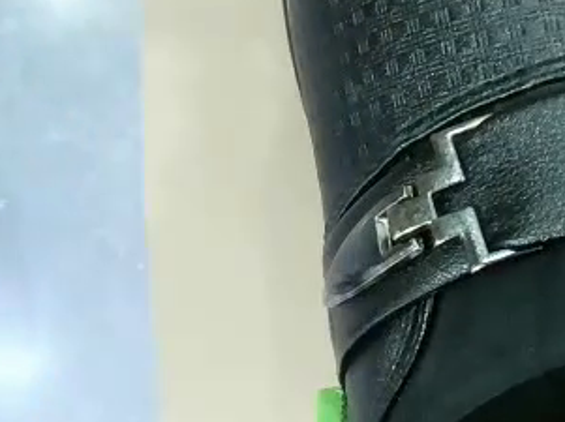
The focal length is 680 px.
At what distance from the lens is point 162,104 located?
251 millimetres

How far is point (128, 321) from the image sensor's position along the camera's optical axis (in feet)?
4.342

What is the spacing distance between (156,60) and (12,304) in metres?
1.243

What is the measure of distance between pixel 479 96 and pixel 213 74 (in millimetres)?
154

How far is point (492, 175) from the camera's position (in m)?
0.102

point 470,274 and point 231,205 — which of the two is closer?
point 470,274

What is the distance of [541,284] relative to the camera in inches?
3.73

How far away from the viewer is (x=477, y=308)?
100 mm

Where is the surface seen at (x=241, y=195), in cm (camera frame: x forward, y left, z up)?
(26.1, 1.6, 0.6)

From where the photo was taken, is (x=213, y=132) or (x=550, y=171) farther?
(x=213, y=132)

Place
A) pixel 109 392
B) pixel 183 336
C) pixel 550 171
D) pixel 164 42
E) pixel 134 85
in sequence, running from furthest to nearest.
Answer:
pixel 109 392 → pixel 134 85 → pixel 183 336 → pixel 164 42 → pixel 550 171

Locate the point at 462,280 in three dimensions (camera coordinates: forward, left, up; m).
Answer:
(0.102, -0.028, -0.010)

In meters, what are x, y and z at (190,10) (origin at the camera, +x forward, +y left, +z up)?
(0.239, 0.033, 0.073)

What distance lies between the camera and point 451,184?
0.346 ft

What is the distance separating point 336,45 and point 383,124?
0.021 metres

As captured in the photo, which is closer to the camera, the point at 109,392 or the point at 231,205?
the point at 231,205

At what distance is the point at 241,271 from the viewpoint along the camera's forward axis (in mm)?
271

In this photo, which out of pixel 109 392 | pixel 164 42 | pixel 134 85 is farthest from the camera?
pixel 109 392

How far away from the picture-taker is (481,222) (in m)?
0.101

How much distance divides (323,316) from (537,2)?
187mm

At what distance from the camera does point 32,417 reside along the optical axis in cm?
144.3

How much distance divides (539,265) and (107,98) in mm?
1156

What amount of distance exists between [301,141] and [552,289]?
165mm
